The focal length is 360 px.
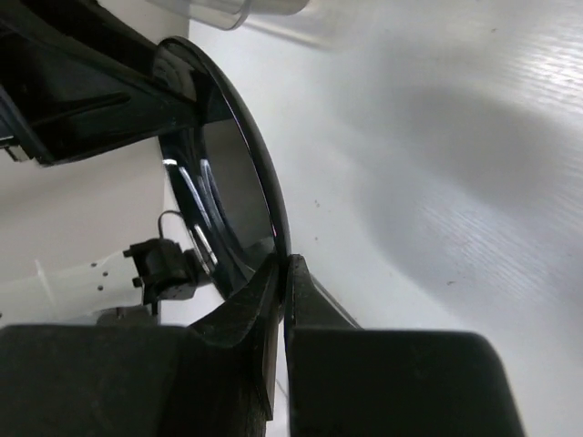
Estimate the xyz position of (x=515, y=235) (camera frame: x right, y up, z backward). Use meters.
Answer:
(0.144, -0.013, -0.237)

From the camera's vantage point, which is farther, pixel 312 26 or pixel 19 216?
pixel 19 216

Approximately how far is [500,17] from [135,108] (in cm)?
22.8

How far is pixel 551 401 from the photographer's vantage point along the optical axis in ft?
0.770

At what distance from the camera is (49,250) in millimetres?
703

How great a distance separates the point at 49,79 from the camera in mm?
175

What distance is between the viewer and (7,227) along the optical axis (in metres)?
0.634

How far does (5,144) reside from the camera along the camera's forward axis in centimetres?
18.1

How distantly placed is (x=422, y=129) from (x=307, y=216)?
17.1cm

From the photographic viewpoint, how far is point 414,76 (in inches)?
10.91

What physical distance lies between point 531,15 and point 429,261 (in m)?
0.180

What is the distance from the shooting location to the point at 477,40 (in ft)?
0.778

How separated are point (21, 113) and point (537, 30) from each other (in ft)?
0.942

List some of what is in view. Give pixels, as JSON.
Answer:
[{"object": "plate", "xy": [228, 182]}]

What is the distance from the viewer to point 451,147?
0.263 metres

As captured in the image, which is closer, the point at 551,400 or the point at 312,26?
the point at 551,400

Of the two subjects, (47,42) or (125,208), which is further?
(125,208)

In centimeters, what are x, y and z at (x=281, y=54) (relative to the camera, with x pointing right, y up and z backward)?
(-2.0, 18.3, -40.2)
